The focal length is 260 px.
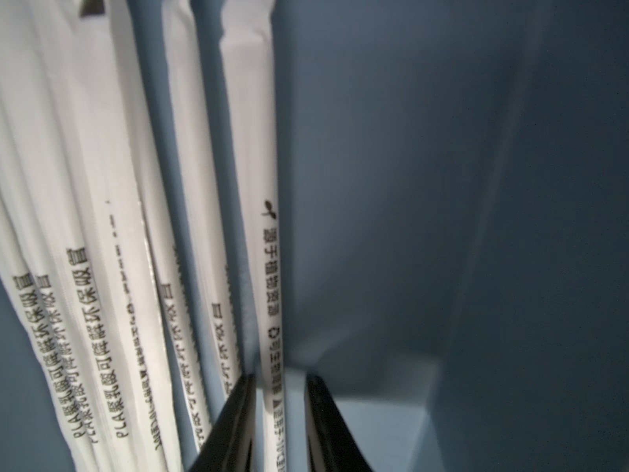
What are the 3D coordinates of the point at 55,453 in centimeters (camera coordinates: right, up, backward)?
(-12.1, -9.5, -11.1)

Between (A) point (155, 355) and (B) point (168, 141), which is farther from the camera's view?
(A) point (155, 355)

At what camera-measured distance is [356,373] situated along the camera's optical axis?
0.092m

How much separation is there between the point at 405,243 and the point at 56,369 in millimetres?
137

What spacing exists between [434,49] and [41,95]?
9.7cm

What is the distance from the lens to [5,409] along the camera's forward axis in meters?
0.091

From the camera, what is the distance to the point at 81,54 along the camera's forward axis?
0.057 meters

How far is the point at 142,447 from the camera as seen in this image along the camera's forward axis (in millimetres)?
108

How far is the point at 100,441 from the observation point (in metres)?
0.108

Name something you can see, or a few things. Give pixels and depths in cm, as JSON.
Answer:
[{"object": "straw", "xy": [268, 266], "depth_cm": 7.5}, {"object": "storage box", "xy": [452, 205], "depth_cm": 7.1}]

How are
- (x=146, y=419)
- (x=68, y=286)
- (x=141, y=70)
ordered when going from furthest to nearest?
(x=146, y=419)
(x=68, y=286)
(x=141, y=70)

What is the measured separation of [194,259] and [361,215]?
5.1 centimetres

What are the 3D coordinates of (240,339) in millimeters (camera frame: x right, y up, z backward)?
(-26, -33, -88)

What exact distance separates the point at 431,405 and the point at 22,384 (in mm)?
156

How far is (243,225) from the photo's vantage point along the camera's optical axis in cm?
7.4

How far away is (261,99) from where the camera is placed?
0.197 ft

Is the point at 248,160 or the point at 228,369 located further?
the point at 228,369

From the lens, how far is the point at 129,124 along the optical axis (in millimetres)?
63
